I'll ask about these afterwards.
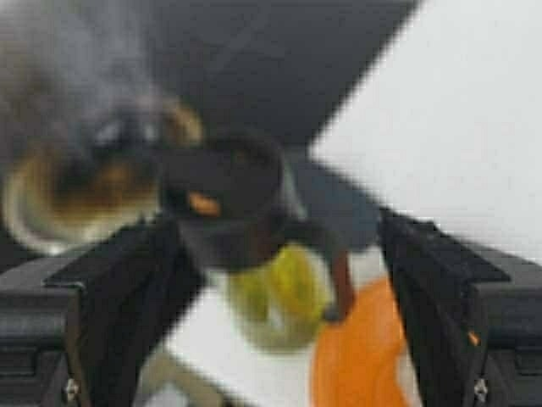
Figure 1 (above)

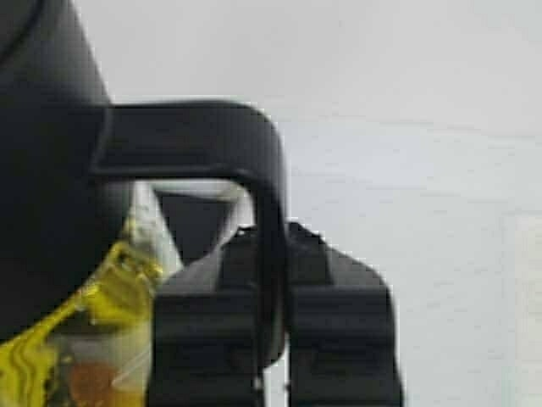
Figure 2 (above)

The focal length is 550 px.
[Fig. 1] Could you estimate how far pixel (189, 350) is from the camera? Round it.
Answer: In camera coordinates, pixel (189, 350) has a depth of 0.39 m.
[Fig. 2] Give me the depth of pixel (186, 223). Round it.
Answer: From where the picture was taken, pixel (186, 223) is about 0.59 m away.
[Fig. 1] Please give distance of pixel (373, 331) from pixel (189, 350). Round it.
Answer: The actual distance between pixel (373, 331) and pixel (189, 350) is close to 0.13 m.
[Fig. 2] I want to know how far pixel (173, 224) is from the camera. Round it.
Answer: Pixel (173, 224) sits 0.58 m from the camera.
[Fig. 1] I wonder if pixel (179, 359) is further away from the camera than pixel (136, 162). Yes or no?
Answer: no
